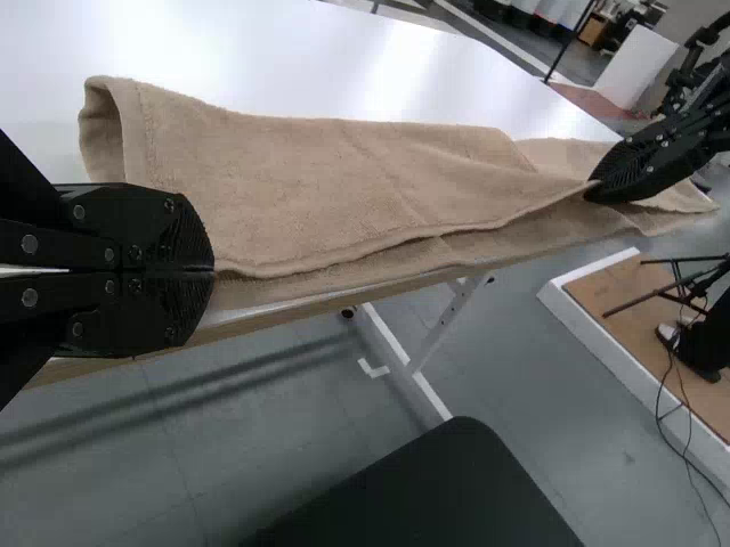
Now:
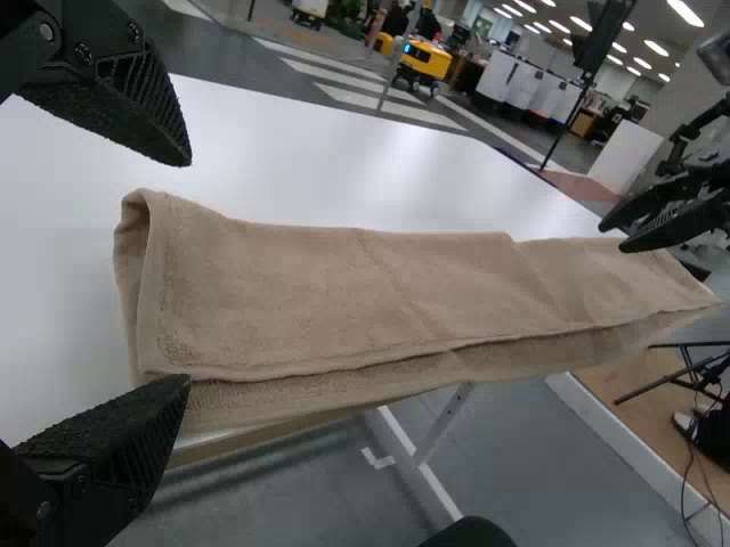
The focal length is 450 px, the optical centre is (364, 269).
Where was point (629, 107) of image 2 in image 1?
[644, 11]
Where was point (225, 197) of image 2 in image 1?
[203, 90]
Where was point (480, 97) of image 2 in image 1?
[484, 0]
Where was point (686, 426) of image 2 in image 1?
[668, 337]
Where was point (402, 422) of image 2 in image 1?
[396, 334]
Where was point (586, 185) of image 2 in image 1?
[592, 98]
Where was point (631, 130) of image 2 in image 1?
[644, 37]
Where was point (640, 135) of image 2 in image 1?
[653, 42]
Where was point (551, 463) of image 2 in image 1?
[538, 371]
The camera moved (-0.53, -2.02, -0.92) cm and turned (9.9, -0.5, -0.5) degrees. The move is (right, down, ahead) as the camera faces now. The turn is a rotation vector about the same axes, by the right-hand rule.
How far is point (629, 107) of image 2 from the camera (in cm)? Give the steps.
Match in image 1: (644, 11)
Lens distortion: small
Without the rotation = (644, 11) rotated by (-9.9, 0.5, 0.5) degrees = (629, 107)
Disparity in x = 629 − 629 = 0 px, too small to triangulate
Depth ≈ 854.0 cm
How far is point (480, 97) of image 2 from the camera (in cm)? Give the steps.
Match in image 1: (484, 0)
Lens distortion: small
Without the rotation = (484, 0) rotated by (-9.9, 0.5, 0.5) degrees = (480, 97)
Disparity in x = 480 − 480 = 0 px, too small to triangulate
Depth ≈ 832.1 cm
